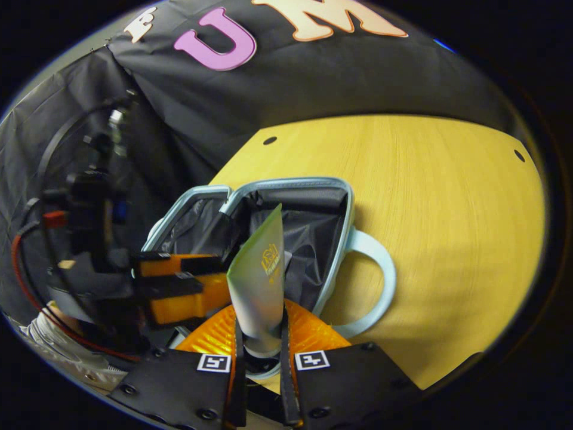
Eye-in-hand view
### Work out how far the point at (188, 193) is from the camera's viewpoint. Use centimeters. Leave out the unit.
47.8

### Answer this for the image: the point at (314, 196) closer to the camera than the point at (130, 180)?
yes

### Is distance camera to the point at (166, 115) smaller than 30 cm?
no

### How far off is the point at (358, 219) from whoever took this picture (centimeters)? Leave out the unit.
31.8

